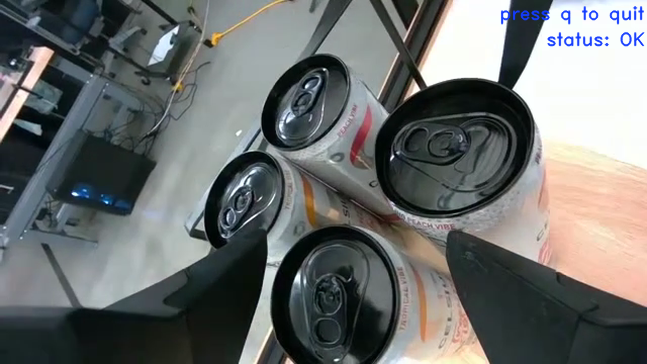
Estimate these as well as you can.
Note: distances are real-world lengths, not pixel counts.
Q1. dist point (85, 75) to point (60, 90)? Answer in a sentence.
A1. It comes to 0.328 m.

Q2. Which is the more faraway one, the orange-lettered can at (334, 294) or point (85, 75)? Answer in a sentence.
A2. The more distant is point (85, 75).

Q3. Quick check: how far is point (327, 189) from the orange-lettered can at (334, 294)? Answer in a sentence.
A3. It comes to 0.071 m.

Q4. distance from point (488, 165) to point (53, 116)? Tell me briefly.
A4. About 3.038 m, straight-line.

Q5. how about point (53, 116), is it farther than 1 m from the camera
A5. Yes

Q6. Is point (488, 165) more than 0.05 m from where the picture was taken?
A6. Yes

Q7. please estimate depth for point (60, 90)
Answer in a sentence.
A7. It's roughly 2.212 m from the lens.

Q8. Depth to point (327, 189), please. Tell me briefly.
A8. Looks like 0.178 m.

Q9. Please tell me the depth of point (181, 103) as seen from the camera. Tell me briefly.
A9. 2.446 m.

